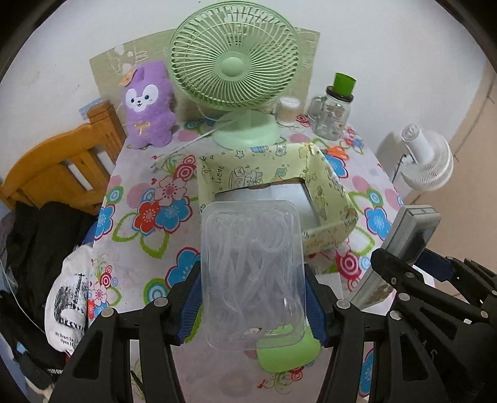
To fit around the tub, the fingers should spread six centimetres.
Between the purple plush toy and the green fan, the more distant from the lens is the purple plush toy.
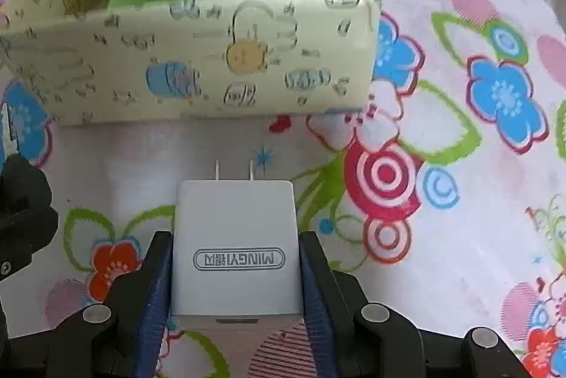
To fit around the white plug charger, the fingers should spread four centimetres.
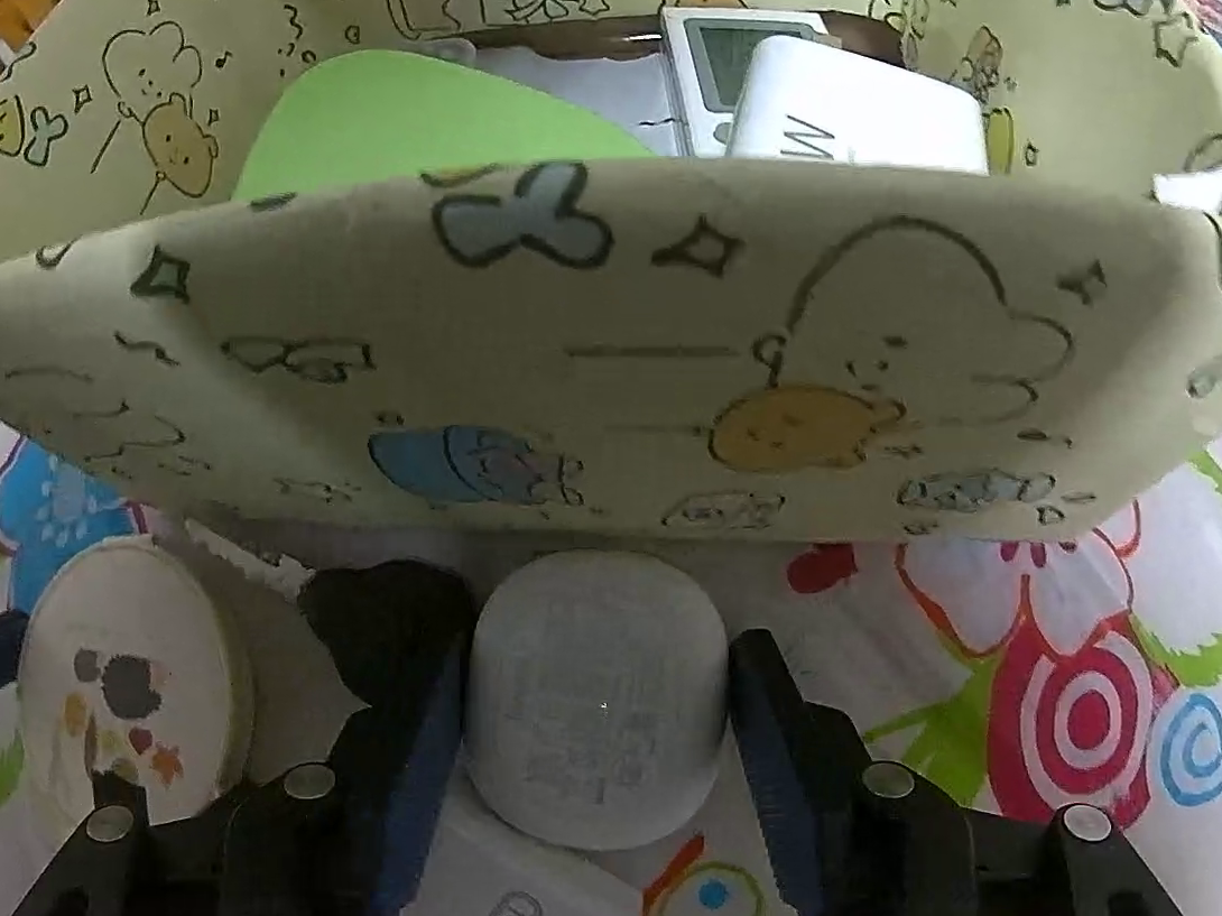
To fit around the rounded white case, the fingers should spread four centimetres.
